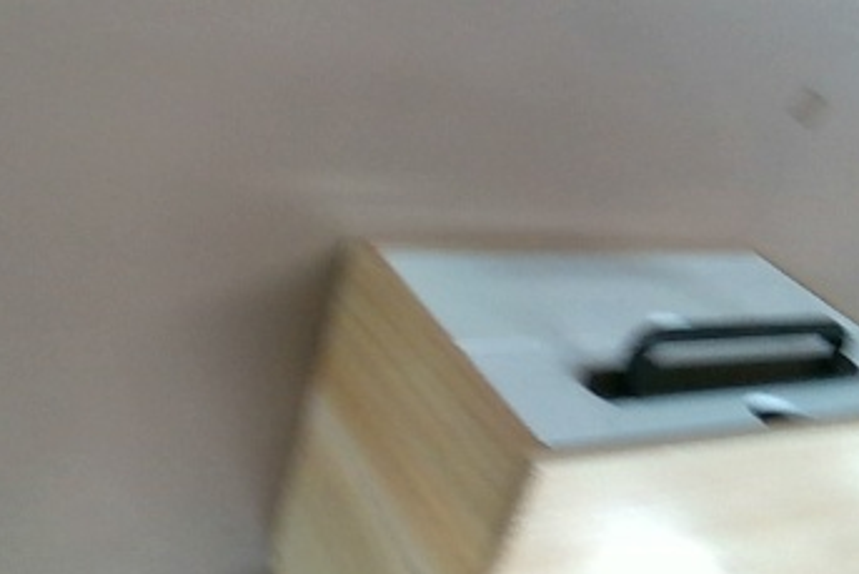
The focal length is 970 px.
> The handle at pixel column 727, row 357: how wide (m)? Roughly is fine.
~0.04m.
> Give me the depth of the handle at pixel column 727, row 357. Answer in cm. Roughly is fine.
~52cm.
